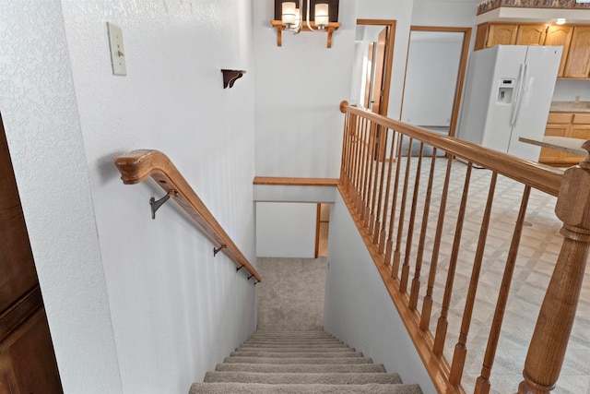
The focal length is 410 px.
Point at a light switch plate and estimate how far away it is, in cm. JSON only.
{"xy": [117, 50], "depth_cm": 98.3}
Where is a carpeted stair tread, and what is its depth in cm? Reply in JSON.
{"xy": [302, 378], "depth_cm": 185.1}
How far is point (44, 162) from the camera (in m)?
0.88
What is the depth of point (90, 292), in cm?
95.4
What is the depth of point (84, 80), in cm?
87.3
